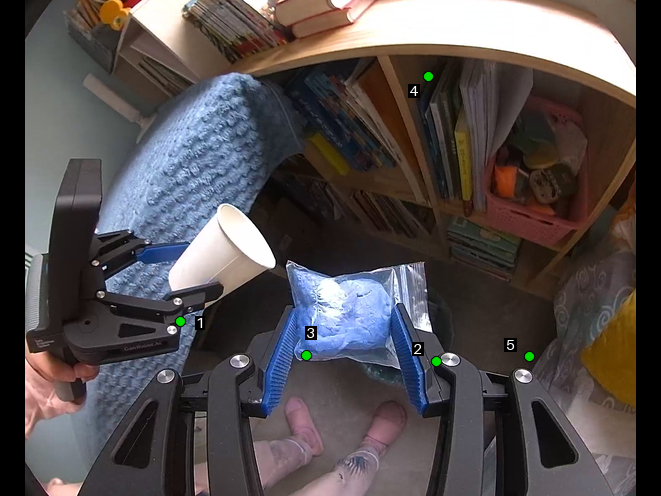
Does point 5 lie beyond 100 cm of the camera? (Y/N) N
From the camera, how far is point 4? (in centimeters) 28.7
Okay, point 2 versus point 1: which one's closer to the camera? point 2
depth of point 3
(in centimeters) 11.1
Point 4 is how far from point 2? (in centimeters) 37.0
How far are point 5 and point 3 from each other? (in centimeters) 80.1
